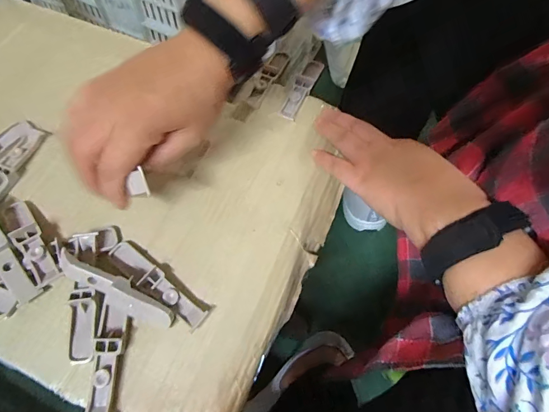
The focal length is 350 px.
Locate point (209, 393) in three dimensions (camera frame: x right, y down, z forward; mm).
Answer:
(-47, 135, 252)

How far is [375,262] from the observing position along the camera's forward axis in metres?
0.623

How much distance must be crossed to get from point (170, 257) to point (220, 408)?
12.2cm

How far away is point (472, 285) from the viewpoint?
0.212 meters

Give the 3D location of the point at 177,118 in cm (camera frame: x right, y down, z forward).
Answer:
(-6.4, -5.7, 22.8)

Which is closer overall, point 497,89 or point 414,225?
point 414,225

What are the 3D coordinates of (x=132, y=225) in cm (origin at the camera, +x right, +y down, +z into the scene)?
(-12.7, 1.8, 30.8)

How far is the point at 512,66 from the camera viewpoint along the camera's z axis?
34.4 centimetres

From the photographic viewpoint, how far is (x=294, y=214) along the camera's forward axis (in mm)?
324

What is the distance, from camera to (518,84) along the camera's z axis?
34.2 cm

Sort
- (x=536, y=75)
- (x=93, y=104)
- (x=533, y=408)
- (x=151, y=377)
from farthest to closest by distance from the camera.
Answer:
(x=536, y=75)
(x=151, y=377)
(x=93, y=104)
(x=533, y=408)

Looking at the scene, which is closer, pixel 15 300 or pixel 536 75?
pixel 15 300

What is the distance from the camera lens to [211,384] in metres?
0.255

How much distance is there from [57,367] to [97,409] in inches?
1.89

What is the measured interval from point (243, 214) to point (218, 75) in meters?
0.129

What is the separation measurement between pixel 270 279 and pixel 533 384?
179 millimetres

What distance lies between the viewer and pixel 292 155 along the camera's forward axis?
0.351 m

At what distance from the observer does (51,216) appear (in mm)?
308

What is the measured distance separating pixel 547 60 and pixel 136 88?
0.349 meters

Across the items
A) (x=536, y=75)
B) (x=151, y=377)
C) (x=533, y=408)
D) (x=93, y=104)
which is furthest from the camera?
(x=536, y=75)

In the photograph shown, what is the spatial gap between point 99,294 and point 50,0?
646 mm

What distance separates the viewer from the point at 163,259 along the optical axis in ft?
0.974
